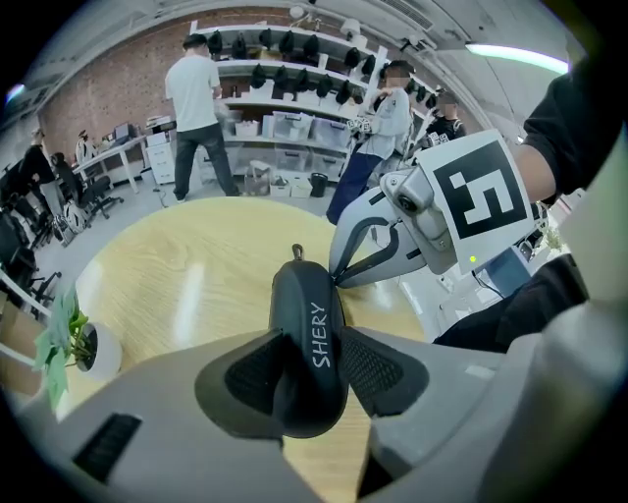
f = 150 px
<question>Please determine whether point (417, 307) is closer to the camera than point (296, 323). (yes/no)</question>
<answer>No</answer>
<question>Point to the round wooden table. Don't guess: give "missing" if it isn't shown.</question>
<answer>(178, 286)</answer>
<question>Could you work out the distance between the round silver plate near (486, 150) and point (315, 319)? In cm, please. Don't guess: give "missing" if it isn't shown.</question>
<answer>missing</answer>
